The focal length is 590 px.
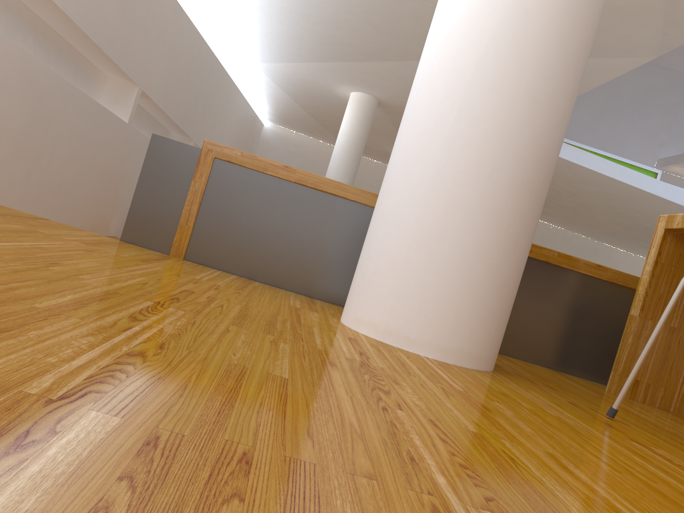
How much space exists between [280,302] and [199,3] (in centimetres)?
454

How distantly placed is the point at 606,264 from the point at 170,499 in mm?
14504

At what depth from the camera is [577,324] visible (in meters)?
2.13

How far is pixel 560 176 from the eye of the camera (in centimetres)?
956

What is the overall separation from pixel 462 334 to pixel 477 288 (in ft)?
0.38

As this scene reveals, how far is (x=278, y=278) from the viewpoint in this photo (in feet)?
6.69

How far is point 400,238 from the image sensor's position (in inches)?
57.0

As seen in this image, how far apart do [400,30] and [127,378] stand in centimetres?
616

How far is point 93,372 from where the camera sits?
1.81ft

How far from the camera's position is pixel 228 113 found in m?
7.75

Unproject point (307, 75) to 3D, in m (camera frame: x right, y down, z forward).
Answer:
(-0.49, -2.58, 8.46)

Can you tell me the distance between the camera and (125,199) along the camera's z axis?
4466 millimetres

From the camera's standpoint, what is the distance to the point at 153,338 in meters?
0.76

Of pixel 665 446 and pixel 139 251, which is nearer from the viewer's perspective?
pixel 665 446

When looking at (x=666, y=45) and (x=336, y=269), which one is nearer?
(x=336, y=269)

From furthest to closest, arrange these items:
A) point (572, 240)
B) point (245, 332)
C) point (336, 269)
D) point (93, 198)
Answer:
point (572, 240)
point (93, 198)
point (336, 269)
point (245, 332)

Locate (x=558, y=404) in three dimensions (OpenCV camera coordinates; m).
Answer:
(0.47, 0.32, 1.28)

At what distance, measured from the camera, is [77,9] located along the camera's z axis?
2.80 meters

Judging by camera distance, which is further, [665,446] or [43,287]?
[665,446]

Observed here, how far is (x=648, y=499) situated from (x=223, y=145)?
5.39 ft

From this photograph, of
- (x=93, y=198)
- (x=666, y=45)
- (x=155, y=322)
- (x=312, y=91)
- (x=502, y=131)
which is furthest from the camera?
(x=312, y=91)

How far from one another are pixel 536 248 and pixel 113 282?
150 cm

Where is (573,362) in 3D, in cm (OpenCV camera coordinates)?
(83, 38, 214)
